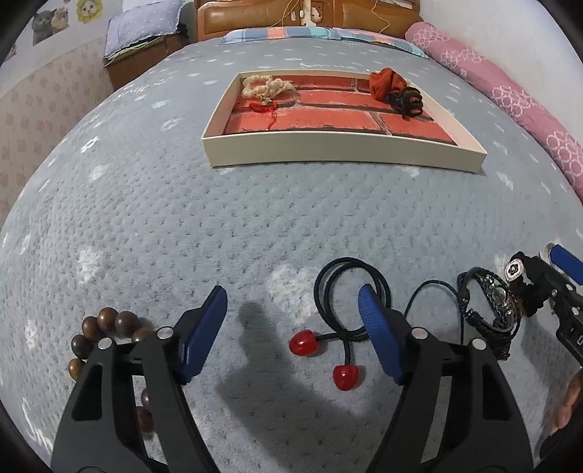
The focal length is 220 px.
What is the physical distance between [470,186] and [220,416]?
31.7 centimetres

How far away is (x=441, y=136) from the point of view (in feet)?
0.844

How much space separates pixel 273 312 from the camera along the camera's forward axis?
0.431ft

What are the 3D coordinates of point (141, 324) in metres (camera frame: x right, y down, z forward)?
(-0.101, 0.062, 0.118)

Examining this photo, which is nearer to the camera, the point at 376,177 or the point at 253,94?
the point at 376,177

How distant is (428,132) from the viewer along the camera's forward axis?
26.0 cm

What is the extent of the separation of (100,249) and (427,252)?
28.0cm

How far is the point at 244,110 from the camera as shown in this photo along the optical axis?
282mm

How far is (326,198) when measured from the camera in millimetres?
183

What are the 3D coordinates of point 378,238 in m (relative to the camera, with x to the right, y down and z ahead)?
(0.065, 0.005, 0.161)

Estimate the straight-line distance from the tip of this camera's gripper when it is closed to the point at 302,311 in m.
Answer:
0.015

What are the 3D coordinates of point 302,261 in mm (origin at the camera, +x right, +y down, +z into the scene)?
(7, 20, 151)

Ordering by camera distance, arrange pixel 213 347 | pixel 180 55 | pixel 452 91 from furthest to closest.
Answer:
pixel 180 55
pixel 452 91
pixel 213 347

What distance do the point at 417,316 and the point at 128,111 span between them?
588mm

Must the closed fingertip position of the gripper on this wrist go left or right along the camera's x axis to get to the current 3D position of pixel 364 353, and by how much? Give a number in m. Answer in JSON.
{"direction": "right", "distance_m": 0.043}

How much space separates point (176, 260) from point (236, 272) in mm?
48

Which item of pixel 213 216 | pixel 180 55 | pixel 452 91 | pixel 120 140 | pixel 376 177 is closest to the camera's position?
pixel 213 216

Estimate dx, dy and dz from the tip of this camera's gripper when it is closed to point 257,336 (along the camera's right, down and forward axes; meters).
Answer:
(-0.020, 0.027, -0.008)

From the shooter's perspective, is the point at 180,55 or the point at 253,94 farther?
the point at 180,55

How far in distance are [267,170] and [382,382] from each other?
19.4 centimetres

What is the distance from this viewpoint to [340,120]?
260mm

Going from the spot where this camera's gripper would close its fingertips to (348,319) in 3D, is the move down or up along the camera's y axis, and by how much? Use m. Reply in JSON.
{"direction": "down", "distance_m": 0.019}

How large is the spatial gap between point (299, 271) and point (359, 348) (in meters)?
0.063

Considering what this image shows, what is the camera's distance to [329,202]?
0.593 ft

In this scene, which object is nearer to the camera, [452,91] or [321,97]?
[321,97]

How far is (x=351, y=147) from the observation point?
195mm

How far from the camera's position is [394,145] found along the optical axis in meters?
0.191
